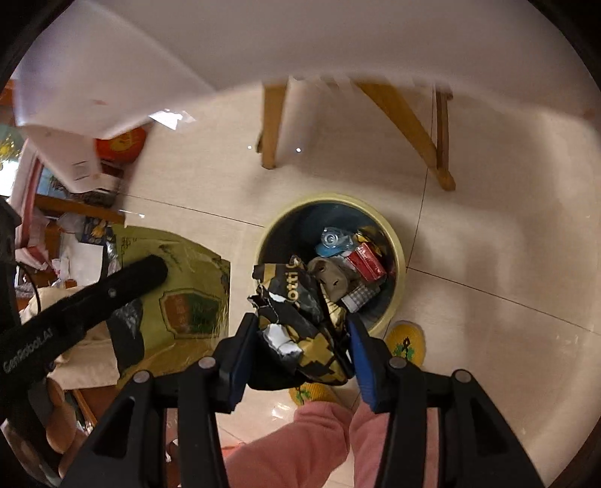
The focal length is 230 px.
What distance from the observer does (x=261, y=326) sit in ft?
0.37

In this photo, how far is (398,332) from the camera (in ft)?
1.60

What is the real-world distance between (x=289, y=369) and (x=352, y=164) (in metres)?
0.59

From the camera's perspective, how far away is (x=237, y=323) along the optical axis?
67.6 cm

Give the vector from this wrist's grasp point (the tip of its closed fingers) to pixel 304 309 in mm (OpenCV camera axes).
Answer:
(0, -12, -19)

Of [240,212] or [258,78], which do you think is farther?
[240,212]

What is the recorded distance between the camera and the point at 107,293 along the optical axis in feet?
0.25

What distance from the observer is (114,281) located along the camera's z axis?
0.08m

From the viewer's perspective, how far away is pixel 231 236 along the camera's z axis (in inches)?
27.46

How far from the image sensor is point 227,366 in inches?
3.03

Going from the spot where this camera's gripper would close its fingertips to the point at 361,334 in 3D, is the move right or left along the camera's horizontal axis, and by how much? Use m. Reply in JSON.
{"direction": "right", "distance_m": 0.026}

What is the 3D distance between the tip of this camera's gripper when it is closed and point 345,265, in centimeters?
39.4

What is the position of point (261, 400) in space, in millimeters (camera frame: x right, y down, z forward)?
(-128, 459, 635)

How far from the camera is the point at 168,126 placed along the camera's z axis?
0.91 m

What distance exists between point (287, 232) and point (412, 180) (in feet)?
1.20

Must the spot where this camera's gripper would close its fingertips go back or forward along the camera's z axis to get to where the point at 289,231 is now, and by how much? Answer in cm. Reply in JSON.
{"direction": "forward", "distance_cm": 28.0}

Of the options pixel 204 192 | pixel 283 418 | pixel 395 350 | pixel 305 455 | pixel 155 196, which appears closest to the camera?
pixel 305 455

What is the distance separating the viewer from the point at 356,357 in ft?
0.31

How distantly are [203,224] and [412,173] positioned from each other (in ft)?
2.22

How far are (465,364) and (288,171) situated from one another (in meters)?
0.74

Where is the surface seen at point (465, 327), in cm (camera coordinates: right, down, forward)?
(41.5, 17.4, 45.4)

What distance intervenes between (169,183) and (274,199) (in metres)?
0.55

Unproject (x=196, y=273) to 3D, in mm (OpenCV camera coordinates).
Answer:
(-72, 10, 147)

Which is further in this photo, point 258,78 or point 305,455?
point 305,455

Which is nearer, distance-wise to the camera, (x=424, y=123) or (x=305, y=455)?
(x=305, y=455)

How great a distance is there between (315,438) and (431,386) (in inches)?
16.36

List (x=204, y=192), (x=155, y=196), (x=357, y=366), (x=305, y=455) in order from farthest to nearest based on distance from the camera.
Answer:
1. (x=155, y=196)
2. (x=204, y=192)
3. (x=305, y=455)
4. (x=357, y=366)
